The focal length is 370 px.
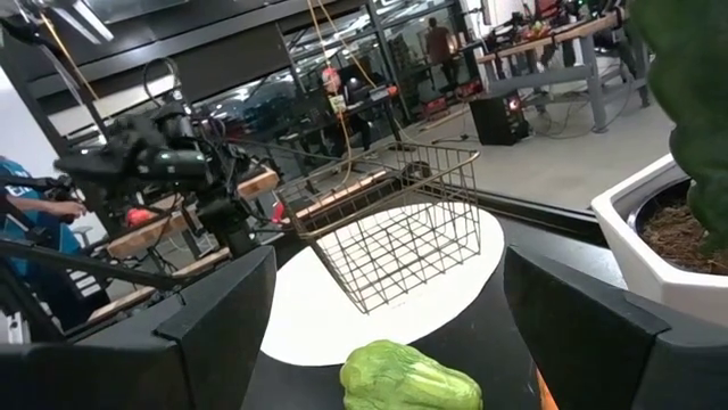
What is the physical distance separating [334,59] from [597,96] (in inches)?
116.26

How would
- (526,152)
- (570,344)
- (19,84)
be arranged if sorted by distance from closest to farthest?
(570,344) < (19,84) < (526,152)

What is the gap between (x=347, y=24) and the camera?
4613mm

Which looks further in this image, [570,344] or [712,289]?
[712,289]

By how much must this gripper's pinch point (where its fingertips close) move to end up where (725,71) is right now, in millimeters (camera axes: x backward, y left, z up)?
(-16, -114, 63)

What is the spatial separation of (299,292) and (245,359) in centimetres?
45.4

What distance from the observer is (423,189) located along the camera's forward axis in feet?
2.391

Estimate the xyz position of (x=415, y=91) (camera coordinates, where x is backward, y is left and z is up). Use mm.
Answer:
(-4963, -732, 1482)

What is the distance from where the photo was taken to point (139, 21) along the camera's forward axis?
375.5 centimetres

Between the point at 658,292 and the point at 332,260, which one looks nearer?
the point at 658,292

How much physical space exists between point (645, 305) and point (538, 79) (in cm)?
357.7

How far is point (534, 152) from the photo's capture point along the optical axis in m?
2.980

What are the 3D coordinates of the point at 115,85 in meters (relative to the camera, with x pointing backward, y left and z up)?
(-3.734, 2.510, 1.185)

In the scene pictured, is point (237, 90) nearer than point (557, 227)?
No

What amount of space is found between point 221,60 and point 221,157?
12.908 feet

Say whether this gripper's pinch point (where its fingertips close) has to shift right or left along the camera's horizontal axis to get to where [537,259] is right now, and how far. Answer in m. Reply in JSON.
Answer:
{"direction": "right", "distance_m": 0.033}

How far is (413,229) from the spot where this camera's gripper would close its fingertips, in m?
0.478

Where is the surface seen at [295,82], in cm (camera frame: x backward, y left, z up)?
(-431.3, 77.1, 139.5)

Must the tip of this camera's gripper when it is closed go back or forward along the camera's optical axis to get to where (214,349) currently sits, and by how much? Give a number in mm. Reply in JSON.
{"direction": "back", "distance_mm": 39}

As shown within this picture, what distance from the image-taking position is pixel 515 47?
3144mm

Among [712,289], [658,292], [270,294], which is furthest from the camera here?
[658,292]

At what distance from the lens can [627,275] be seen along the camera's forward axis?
0.191 meters

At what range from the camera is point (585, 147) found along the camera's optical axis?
2.677 m

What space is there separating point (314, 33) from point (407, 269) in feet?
15.036

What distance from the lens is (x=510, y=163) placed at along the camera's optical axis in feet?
9.694

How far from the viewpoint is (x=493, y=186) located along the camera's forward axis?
2691 millimetres

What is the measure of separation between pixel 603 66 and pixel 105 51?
455.7cm
